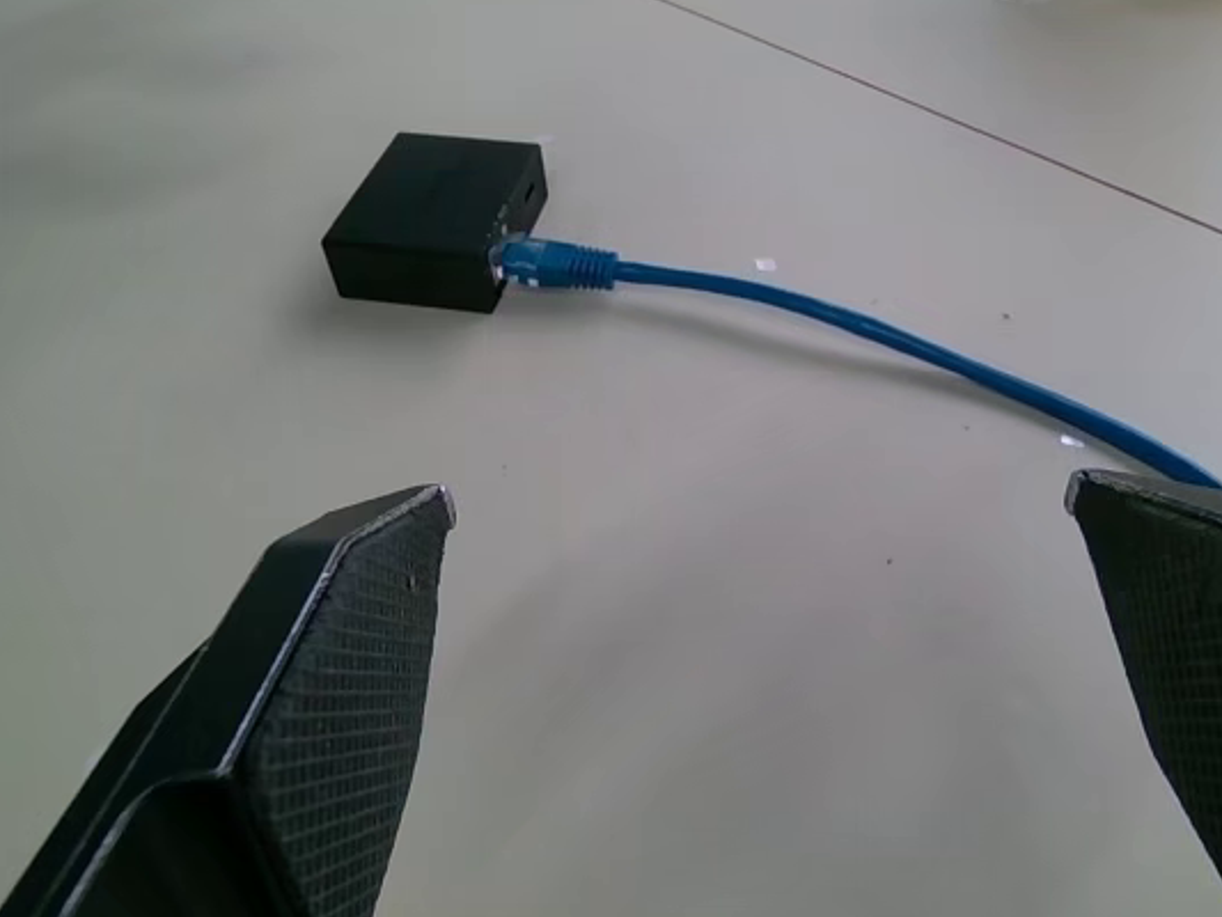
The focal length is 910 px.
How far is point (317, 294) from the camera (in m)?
0.233
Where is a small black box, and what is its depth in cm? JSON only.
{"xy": [439, 200], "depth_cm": 22.9}
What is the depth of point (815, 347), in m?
0.207
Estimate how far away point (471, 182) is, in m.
0.233
